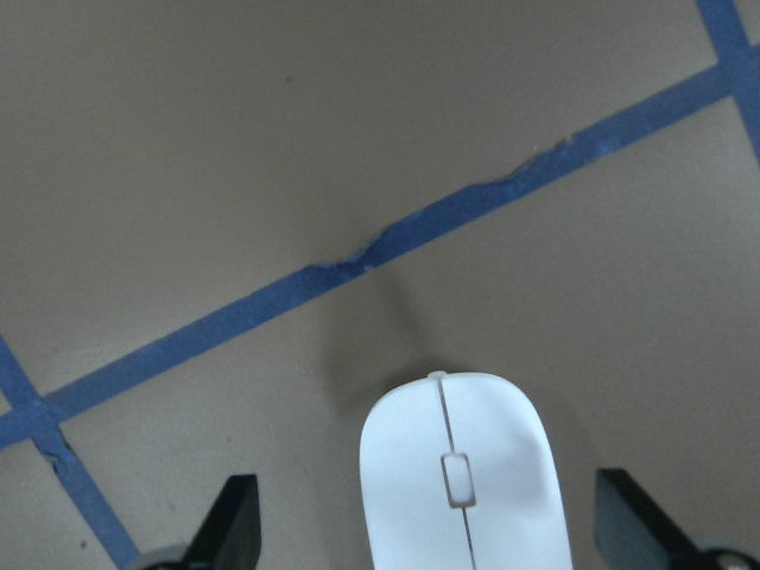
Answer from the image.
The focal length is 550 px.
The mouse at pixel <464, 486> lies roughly 0.5 inches from the fingertips.
